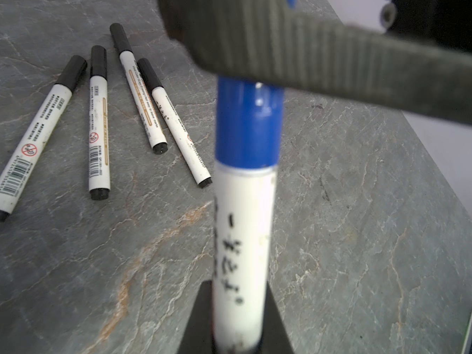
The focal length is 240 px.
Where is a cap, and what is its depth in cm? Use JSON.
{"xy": [77, 64], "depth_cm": 20.7}
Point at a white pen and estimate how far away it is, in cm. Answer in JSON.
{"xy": [187, 147], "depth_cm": 22.5}
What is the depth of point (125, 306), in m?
0.166
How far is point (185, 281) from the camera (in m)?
0.191
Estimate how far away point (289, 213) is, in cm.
26.6
